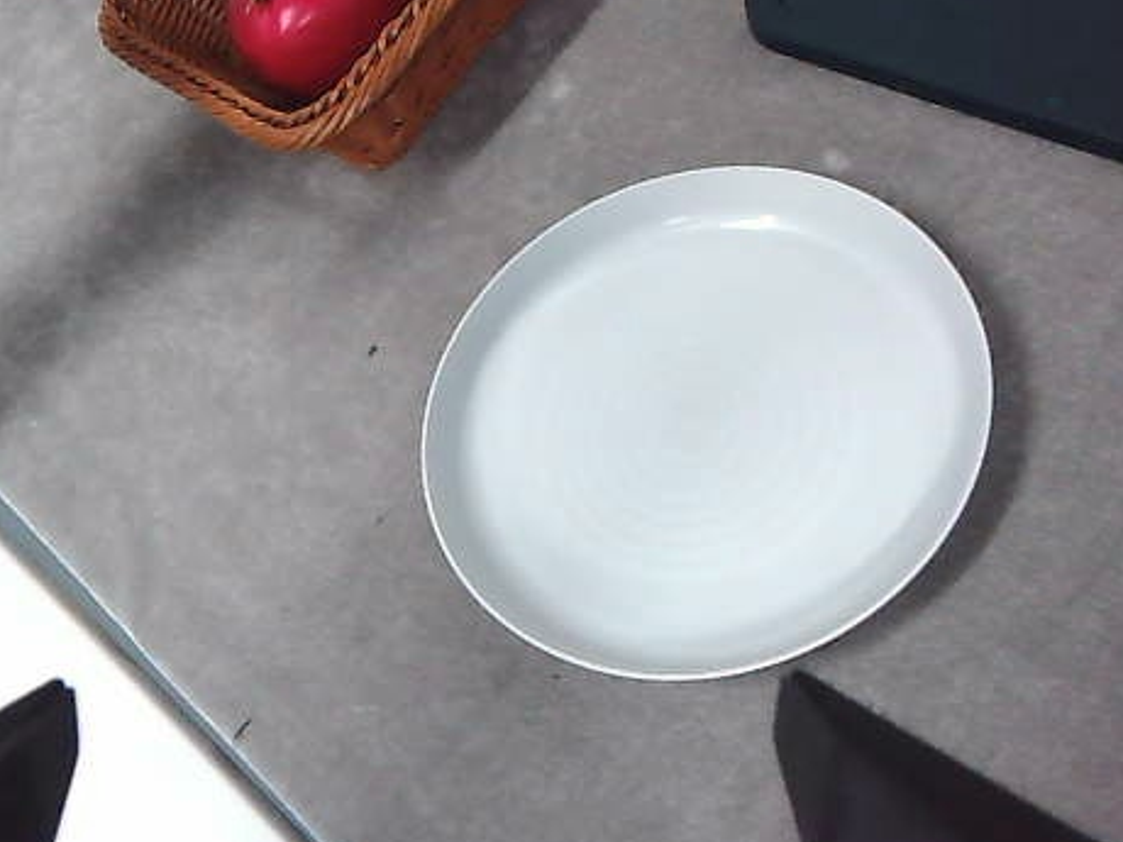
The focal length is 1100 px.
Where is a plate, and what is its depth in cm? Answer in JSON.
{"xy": [709, 411], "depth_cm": 37.2}
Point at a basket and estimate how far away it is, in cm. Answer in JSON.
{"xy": [159, 20], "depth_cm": 55.5}
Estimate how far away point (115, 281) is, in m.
0.55
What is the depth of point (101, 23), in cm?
53.8
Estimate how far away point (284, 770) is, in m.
0.39
